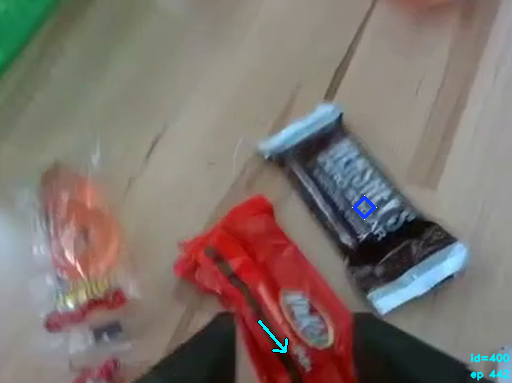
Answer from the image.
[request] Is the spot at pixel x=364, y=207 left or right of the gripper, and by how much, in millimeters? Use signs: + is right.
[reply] 24
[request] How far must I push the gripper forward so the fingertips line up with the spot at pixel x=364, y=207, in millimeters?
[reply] 39
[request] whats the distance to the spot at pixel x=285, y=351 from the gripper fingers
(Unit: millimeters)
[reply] 9
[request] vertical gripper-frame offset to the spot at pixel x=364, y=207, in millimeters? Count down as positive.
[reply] -21
